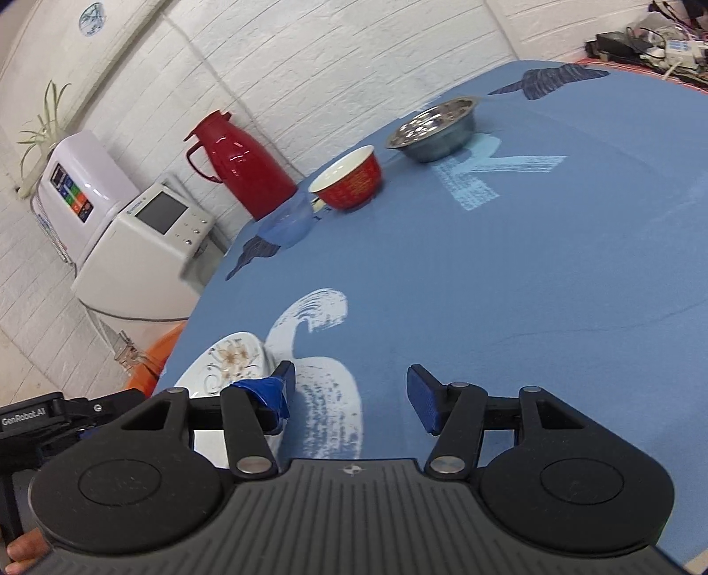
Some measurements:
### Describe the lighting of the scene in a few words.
Bright, even indoor lighting

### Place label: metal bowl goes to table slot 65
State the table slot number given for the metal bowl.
The metal bowl goes to table slot 65.

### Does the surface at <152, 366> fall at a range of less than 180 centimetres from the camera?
yes

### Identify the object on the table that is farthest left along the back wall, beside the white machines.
It is a red pitcher with a handle.

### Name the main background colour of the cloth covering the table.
Blue

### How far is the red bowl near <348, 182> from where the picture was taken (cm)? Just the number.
39.9

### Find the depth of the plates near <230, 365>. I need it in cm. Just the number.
28.5

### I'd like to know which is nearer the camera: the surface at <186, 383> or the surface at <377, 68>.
surface at <186, 383>

